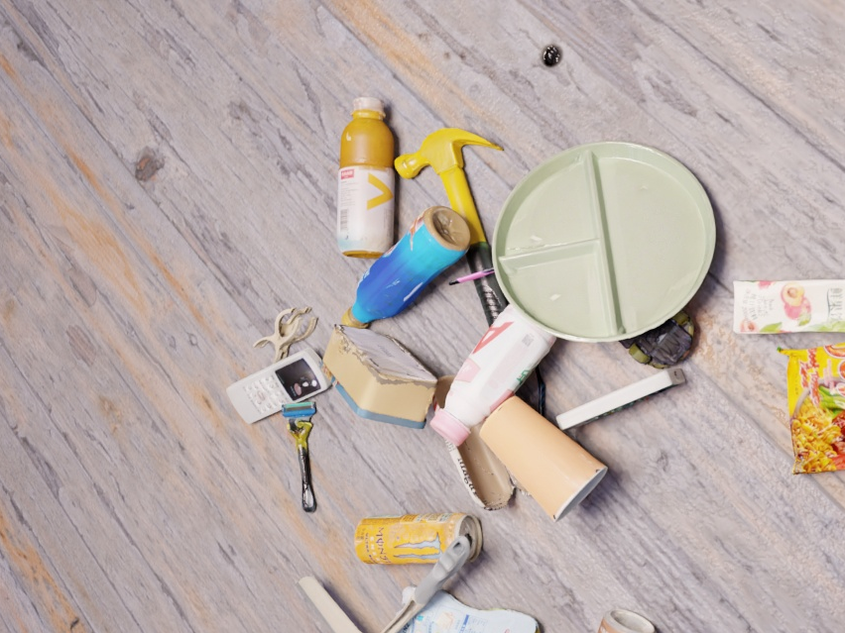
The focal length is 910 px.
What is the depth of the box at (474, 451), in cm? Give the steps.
Edges: (437, 381), (509, 504)
Physical size ≈ 15.8 cm
Size in the image = √((509 - 437)² + (504 - 381)²) = 143 px
Distance = focal length × physical size / size in the image = 910 × 15.8 / 143 = 100.5 cm
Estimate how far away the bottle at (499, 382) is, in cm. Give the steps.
Edges: (534, 321), (441, 436)
Physical size ≈ 15.7 cm
Size in the image = √((534 - 441)² + (436 - 321)²) = 148 px
Distance = focal length × physical size / size in the image = 910 × 15.7 / 148 = 96.5 cm
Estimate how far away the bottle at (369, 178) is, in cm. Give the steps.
Edges: (368, 96), (364, 258)
Physical size ≈ 19.5 cm
Size in the image = √((368 - 364)² + (258 - 96)²) = 162 px
Distance = focal length × physical size / size in the image = 910 × 19.5 / 162 = 109.5 cm
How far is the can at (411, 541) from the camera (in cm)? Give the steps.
Edges: (354, 541), (482, 537)
Physical size ≈ 15.0 cm
Size in the image = √((482 - 354)² + (541 - 537)²) = 128 px
Distance = focal length × physical size / size in the image = 910 × 15.0 / 128 = 106.6 cm
